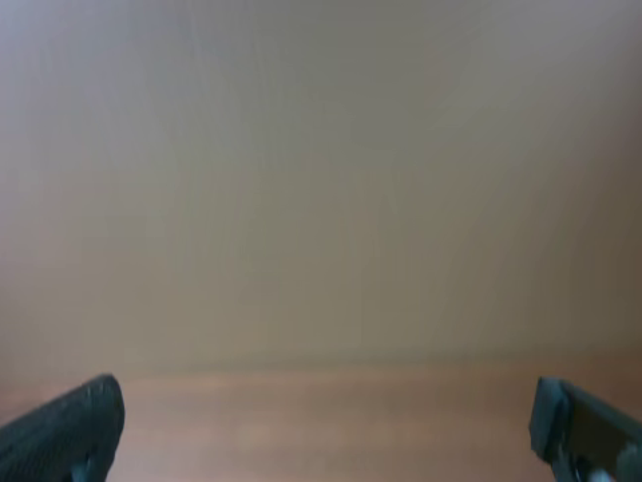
> In this picture, how far from the camera is the spot at (137, 339), in cm? No need to be exact.
82
> Distance of the spot at (289, 370) from the lens, in cm? No need to be exact.
78
> Compute the depth of the spot at (155, 79) in camera coordinates. Report lengths in cm. No need to be exact.
67
> For this photo, is the spot at (314, 297) or the spot at (562, 409) closer to the camera?
spot at (562, 409)
> Is the spot at (51, 390) less than 200 cm from the camera?
yes
> How far away from the viewer does the spot at (11, 44) sit, in cm? No need to be exact.
70
